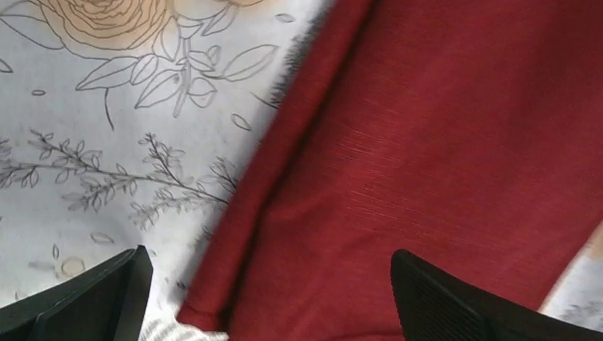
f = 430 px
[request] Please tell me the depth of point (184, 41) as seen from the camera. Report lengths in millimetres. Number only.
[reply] 131
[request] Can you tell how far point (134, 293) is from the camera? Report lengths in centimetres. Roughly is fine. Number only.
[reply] 13
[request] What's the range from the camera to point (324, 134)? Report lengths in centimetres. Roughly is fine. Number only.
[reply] 16
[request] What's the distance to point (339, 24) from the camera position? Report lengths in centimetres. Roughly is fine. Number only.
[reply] 15
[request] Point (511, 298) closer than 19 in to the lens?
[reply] yep
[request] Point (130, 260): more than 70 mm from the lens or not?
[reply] yep
